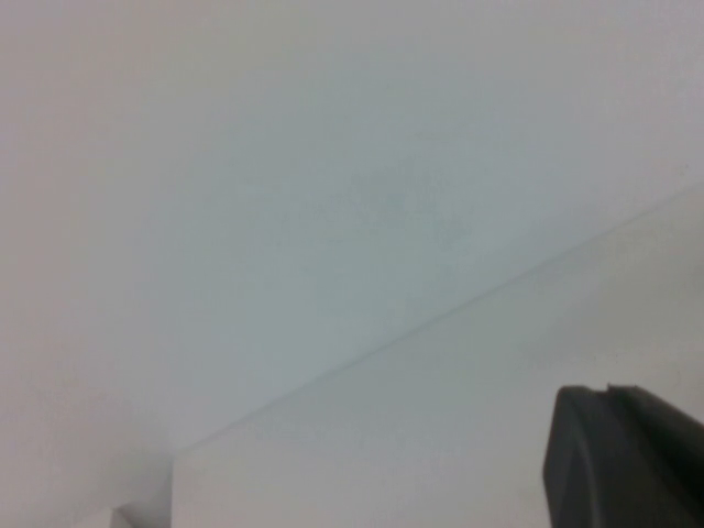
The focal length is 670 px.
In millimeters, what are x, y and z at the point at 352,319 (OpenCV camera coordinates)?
(-2, 45, 607)

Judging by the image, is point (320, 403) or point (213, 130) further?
point (320, 403)

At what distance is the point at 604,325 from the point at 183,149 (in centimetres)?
35.0

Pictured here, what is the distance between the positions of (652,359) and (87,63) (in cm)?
44.3

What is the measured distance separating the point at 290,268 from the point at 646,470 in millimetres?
492

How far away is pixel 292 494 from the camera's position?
0.533 metres

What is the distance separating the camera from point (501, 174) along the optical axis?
57.2 cm

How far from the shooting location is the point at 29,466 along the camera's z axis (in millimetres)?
606

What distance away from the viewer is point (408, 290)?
0.606 meters

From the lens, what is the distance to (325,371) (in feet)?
2.059

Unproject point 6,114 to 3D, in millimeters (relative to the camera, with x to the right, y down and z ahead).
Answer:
(-241, -108, 466)

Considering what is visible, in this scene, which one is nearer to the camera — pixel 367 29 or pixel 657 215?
pixel 367 29

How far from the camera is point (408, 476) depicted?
0.493 meters

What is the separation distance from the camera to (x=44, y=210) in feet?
1.647

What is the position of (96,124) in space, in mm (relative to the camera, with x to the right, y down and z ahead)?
(-184, -104, 481)

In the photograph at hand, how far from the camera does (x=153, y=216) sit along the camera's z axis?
20.53 inches

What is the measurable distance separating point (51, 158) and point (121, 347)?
169 mm

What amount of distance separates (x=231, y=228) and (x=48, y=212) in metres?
0.134

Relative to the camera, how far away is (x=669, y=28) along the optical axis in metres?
0.545

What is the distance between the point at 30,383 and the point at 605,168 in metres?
0.526

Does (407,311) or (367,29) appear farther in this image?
(407,311)
